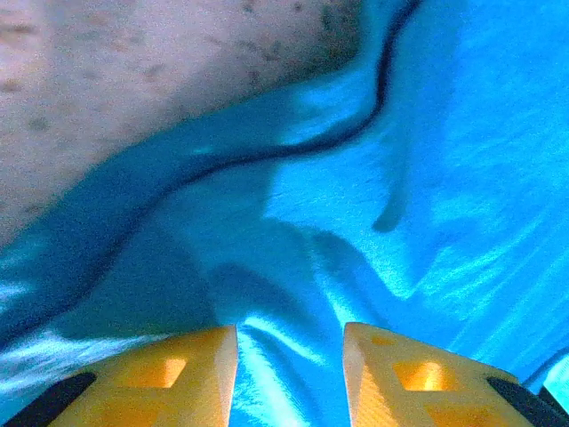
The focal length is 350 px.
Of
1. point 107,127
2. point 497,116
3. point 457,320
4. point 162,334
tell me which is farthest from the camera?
point 457,320

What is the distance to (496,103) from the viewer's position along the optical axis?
0.106 meters

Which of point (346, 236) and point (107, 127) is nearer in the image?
point (107, 127)

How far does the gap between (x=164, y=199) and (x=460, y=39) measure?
0.079 metres

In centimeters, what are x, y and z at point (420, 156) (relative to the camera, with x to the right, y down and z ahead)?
(3.9, -1.6, 9.9)

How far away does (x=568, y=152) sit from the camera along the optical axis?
155 mm

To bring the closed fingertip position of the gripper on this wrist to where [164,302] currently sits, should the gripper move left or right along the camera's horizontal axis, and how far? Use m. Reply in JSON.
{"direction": "left", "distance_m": 0.028}

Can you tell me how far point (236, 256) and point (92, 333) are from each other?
34mm

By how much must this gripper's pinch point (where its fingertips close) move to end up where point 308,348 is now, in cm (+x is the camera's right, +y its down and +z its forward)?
(0.7, 1.1, 2.4)

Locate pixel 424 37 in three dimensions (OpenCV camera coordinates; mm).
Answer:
(32, -40, 77)

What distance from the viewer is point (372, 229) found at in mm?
103

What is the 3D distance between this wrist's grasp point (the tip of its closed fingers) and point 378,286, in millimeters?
44

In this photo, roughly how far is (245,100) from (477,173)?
9.5cm

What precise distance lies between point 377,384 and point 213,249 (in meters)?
0.042

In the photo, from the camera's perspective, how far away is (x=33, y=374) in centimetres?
7.0

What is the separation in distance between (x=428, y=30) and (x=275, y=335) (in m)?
0.089

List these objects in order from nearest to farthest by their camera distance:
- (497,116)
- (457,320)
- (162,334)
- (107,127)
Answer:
(107,127)
(162,334)
(497,116)
(457,320)

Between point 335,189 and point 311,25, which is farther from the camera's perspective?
point 335,189

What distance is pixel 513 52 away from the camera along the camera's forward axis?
0.098m

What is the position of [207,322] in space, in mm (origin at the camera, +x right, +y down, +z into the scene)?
(-19, 27, 87)

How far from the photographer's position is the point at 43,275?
6.1cm

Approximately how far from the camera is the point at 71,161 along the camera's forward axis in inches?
2.14

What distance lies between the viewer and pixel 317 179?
82 mm

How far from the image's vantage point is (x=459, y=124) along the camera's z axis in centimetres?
10.2

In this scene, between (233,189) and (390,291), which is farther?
(390,291)

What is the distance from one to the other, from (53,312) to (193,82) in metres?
0.051

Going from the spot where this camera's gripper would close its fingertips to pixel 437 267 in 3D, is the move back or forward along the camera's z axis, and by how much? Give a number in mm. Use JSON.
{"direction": "forward", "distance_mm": 47}
